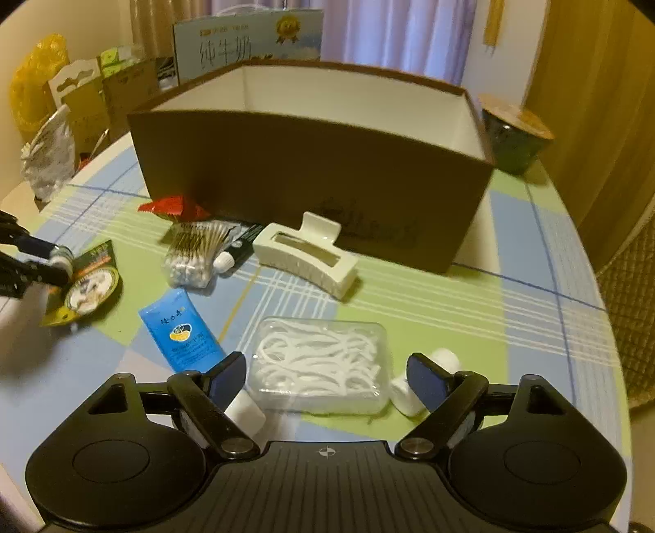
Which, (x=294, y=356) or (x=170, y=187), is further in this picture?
(x=170, y=187)

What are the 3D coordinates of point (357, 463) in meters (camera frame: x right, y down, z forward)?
(0.006, 0.036, 0.053)

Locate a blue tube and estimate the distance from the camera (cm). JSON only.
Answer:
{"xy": [179, 332], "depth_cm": 20.5}

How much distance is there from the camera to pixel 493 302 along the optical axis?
0.25m

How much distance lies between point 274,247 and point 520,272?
249 millimetres

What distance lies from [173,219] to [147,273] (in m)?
0.06

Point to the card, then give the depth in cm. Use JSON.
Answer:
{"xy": [90, 287], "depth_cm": 22.2}

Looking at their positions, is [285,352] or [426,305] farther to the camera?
[426,305]

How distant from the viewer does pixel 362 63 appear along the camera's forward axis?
1142 mm

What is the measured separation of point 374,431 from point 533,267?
0.822 feet

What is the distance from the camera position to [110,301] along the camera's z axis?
0.23 metres

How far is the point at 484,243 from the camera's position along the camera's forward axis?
301 mm

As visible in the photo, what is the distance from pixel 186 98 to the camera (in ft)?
0.99

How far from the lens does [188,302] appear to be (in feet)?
0.76

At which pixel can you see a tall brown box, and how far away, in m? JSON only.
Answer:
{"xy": [310, 197], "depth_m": 0.249}

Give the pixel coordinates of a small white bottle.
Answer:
[409, 393]

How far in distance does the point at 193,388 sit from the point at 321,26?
617 mm

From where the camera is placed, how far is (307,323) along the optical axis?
0.20 metres

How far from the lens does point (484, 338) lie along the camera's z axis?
228 mm

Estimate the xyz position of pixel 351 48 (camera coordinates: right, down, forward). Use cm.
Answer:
(11.4, -108.2, 110.7)

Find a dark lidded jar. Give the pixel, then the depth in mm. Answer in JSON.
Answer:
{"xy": [511, 135], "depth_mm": 351}

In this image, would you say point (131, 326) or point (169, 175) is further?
point (169, 175)

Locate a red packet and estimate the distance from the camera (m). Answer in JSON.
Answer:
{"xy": [172, 204], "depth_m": 0.251}
